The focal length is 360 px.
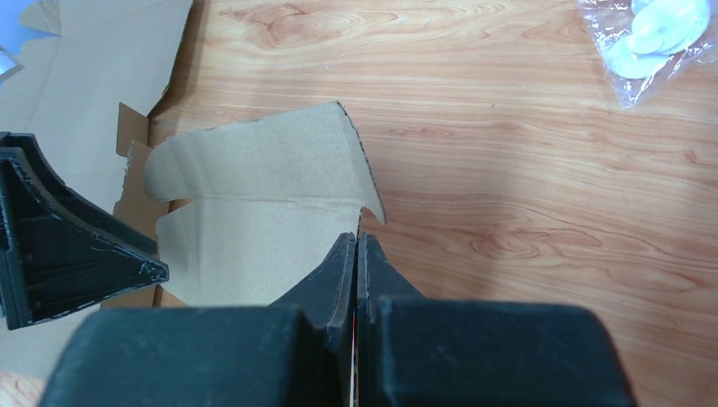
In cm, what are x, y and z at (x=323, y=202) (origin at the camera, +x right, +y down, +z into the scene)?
(-1.6, 0.0, 18.5)

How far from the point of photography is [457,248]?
0.887ft

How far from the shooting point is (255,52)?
402 millimetres

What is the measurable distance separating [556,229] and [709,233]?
0.081 m

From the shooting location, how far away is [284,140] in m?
0.180

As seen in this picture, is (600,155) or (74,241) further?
(600,155)

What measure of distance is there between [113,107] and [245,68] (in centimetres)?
21.2

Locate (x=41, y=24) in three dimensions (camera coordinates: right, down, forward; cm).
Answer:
(-51.7, -29.2, 59.3)

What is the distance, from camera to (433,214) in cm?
28.3

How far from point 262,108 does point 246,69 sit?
59 mm

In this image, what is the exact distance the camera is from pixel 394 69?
0.329 m

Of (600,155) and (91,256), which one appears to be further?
(600,155)

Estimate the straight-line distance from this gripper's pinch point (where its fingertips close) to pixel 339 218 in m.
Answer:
0.031

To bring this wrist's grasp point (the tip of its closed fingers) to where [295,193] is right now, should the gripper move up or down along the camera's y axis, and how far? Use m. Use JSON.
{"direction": "up", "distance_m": 0.022}

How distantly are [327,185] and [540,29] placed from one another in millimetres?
232

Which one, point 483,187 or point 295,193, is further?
point 483,187

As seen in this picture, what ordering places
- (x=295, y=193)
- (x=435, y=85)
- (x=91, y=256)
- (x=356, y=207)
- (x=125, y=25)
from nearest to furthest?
(x=356, y=207)
(x=295, y=193)
(x=91, y=256)
(x=435, y=85)
(x=125, y=25)

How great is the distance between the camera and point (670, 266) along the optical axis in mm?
220

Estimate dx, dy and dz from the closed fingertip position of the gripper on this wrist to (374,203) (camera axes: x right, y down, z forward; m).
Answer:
(0.015, -0.017, 0.019)

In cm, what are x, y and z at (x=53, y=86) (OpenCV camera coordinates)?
(-45.5, -17.4, 54.2)

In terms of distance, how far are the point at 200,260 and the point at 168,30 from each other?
0.362 metres

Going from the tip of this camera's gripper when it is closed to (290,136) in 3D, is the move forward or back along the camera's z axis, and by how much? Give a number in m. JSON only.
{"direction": "forward", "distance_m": 0.028}

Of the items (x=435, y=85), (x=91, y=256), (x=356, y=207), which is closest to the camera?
(x=356, y=207)

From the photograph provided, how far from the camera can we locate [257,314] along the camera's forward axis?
3.4cm

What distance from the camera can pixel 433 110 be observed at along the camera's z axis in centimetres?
30.5

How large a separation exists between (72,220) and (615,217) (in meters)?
0.339

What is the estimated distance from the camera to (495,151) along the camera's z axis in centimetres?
27.7
